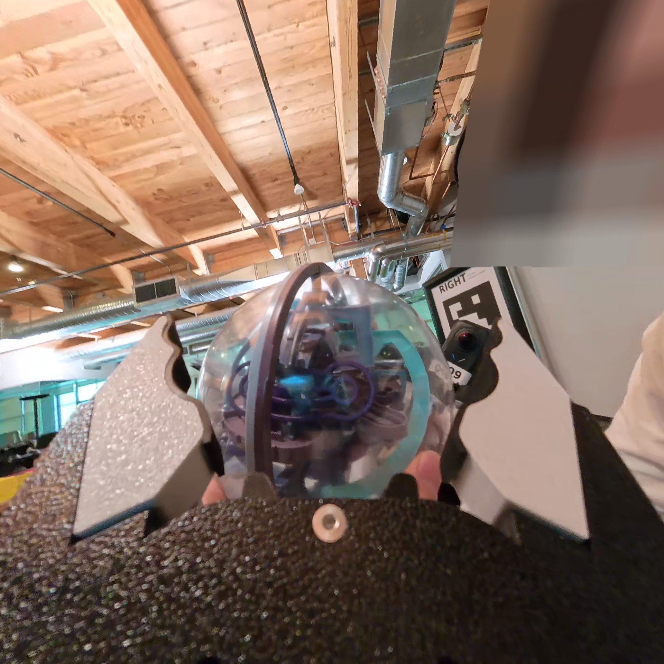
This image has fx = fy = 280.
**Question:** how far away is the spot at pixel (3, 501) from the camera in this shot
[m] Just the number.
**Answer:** 1.42

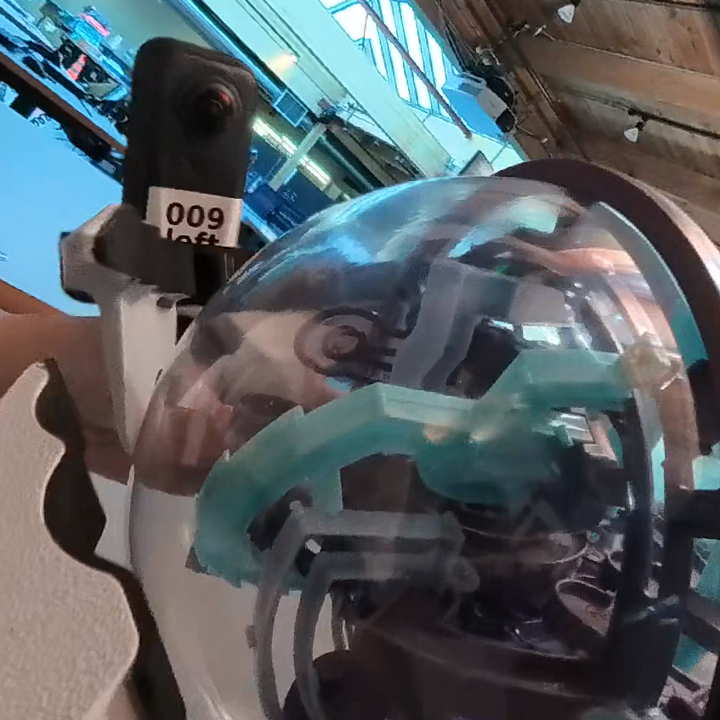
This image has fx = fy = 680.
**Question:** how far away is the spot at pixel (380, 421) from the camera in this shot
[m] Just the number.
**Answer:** 0.12

